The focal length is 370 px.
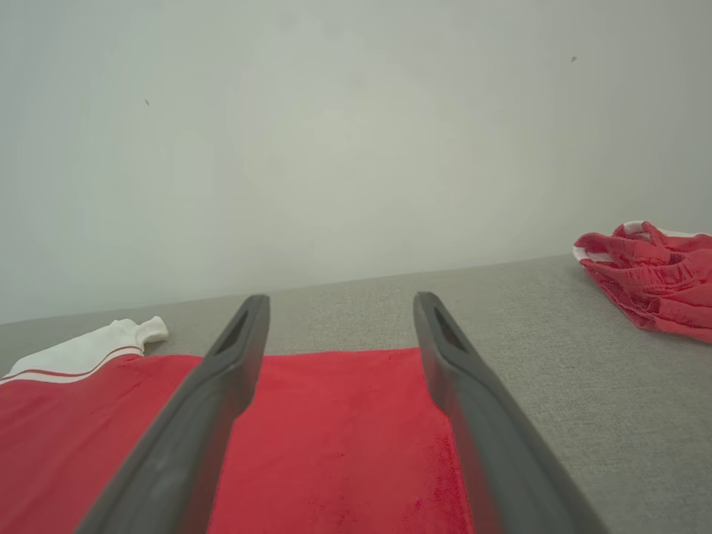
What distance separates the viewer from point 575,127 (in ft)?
1.686

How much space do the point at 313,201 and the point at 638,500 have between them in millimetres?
505

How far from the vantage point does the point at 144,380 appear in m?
0.282

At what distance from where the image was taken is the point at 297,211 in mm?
579

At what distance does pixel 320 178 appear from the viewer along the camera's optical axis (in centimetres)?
55.9

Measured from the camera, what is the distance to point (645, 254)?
282 millimetres

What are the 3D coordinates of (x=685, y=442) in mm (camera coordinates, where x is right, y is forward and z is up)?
(179, 184, -95)

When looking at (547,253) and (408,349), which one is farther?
(547,253)

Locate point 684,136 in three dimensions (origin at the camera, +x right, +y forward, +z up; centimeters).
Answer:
(45.8, 50.7, 18.3)

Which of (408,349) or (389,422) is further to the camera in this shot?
(408,349)

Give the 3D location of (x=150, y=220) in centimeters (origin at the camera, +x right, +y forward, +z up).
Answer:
(-33.6, 59.9, 7.6)

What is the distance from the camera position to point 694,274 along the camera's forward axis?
0.262 m

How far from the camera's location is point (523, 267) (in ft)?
1.305

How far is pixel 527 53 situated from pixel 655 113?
0.198 meters

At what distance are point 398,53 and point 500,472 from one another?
0.538 meters

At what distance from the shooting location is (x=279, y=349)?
308mm

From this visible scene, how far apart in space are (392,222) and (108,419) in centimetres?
44.0

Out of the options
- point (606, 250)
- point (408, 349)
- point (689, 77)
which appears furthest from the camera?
point (689, 77)

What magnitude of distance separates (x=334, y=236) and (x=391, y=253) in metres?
0.096

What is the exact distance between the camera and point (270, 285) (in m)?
0.628

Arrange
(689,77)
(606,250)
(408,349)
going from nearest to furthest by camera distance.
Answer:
(408,349) → (606,250) → (689,77)

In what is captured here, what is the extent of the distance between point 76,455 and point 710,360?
430 millimetres

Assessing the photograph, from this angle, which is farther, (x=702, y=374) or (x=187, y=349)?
(x=187, y=349)
